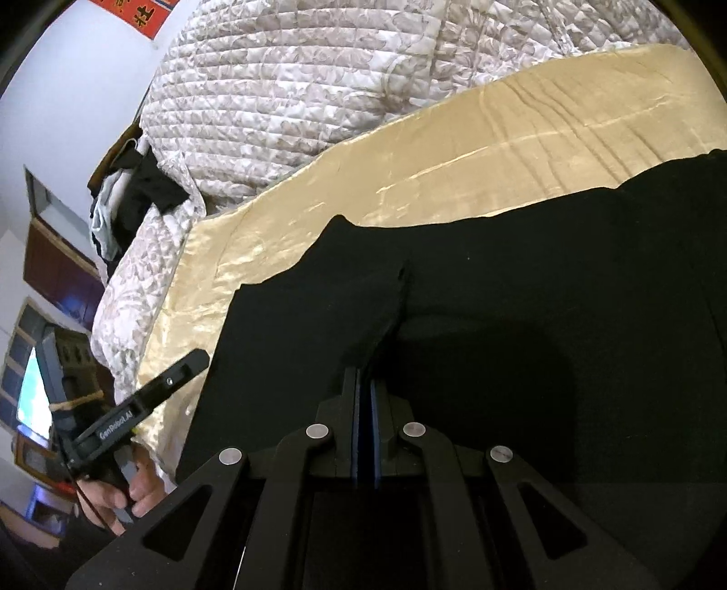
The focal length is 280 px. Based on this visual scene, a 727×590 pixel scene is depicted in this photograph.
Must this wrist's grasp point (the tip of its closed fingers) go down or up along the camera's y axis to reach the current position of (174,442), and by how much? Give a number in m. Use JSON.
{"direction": "down", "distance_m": 0.125}

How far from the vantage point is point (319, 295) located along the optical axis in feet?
0.604

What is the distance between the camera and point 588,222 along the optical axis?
93 mm

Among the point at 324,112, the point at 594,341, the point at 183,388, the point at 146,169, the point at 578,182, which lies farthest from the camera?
the point at 146,169

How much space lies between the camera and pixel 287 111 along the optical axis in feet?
1.227

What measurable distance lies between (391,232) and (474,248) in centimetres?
6.2

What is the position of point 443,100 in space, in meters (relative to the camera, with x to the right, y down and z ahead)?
(0.103, -0.258, 0.274)

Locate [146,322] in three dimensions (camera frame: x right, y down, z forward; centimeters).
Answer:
(-41.6, 3.6, 42.3)

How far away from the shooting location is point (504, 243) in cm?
12.5

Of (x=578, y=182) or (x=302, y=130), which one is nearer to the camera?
(x=578, y=182)

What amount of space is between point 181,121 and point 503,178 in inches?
25.14

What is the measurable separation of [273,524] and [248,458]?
2.9cm

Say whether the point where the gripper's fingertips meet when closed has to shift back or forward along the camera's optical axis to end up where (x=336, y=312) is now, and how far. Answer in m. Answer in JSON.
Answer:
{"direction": "forward", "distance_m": 0.039}

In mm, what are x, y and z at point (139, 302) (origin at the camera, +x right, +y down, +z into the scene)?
(-437, -5, 422)

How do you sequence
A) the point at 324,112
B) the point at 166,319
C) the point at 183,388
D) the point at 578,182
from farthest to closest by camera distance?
the point at 166,319 > the point at 324,112 > the point at 183,388 > the point at 578,182

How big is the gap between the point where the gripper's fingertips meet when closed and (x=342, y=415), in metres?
0.040

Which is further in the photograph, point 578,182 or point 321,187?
point 321,187

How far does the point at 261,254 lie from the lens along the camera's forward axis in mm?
351

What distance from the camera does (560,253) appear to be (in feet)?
0.345

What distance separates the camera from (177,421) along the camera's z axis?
258 mm

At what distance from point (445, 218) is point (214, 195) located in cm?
55.7

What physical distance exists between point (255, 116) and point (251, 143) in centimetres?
5.5

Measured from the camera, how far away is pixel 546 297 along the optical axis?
106 mm

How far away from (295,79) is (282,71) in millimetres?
31

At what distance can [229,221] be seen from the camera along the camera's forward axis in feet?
1.600

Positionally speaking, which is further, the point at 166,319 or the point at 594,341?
the point at 166,319

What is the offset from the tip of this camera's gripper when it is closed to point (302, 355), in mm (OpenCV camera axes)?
(-37, -6, 35)
